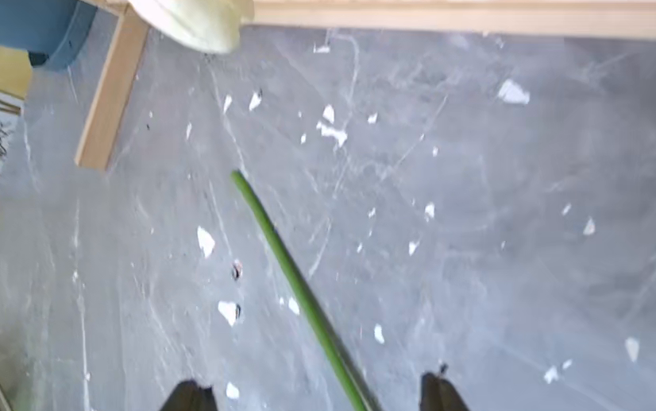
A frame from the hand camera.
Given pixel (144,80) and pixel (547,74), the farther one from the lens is pixel (144,80).
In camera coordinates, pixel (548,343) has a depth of 8.2 in.
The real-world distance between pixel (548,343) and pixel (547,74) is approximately 3.7 in.
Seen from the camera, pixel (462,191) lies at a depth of 9.3 in.
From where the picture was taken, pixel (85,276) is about 17.3 in away.
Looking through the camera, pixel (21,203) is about 22.1 in away.
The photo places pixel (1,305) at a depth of 21.5 in.
